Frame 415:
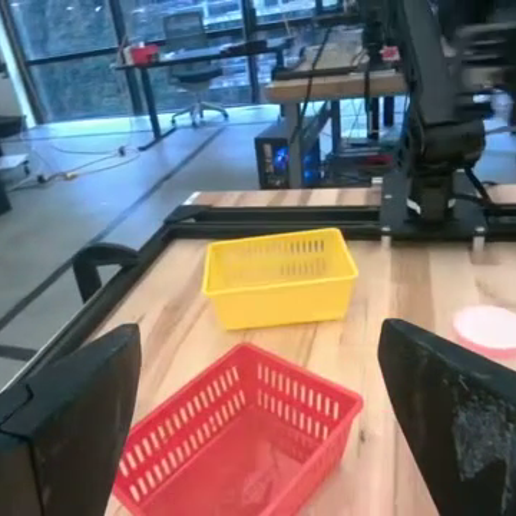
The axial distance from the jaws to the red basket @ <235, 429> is 20.9 centimetres.
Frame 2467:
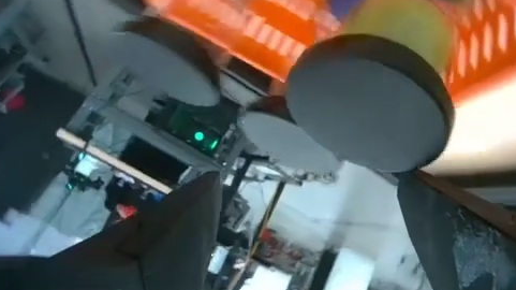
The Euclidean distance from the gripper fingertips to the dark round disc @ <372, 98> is 3.4 centimetres.
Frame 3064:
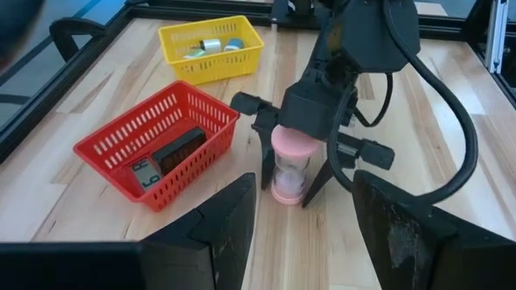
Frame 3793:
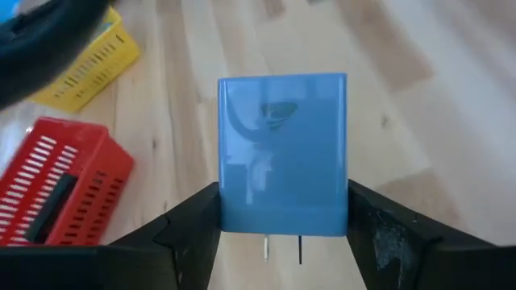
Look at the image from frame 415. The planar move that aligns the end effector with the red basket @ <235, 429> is 0.1 centimetres left and 19.8 centimetres down.
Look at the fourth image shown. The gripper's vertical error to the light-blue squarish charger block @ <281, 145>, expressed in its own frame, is 2.7 centimetres up.
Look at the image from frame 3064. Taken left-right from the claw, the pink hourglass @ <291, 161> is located 0.1 centimetres left.
